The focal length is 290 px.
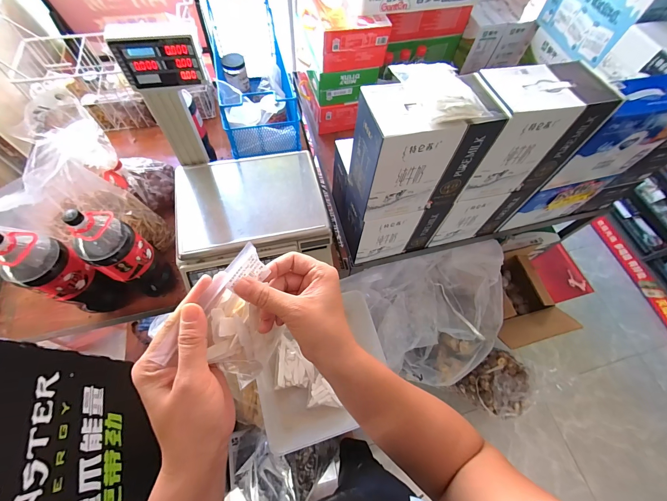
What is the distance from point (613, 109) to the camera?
1.624 ft

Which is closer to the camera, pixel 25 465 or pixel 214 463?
pixel 214 463

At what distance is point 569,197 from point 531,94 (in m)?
0.408

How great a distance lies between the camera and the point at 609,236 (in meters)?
1.716

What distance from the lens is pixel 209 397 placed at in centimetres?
22.6

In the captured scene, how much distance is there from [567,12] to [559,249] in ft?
4.293

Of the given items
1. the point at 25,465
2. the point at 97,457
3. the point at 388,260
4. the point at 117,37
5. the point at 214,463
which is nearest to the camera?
the point at 214,463

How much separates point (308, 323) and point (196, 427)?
11.5 cm

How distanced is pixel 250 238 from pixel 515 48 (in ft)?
3.579

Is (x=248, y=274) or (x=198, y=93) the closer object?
(x=248, y=274)

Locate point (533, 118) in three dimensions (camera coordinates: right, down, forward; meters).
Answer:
(0.332, -0.218, 0.480)

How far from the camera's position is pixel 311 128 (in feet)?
3.379

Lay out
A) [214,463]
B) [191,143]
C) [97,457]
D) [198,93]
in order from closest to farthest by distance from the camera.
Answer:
[214,463] < [97,457] < [191,143] < [198,93]

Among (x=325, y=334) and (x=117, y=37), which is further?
(x=117, y=37)

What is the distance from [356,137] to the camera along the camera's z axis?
0.552 meters

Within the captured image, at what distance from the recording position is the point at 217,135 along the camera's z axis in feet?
3.257

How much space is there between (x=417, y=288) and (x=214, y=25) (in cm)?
107.5

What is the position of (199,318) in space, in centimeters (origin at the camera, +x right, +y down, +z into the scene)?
(-11.1, 5.6, 23.7)

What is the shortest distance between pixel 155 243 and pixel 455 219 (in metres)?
0.759

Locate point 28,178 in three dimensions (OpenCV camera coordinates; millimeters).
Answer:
(-517, -122, 490)

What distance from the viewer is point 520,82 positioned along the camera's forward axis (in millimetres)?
513

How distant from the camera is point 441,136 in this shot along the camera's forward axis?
0.459 m

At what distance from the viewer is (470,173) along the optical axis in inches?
22.00
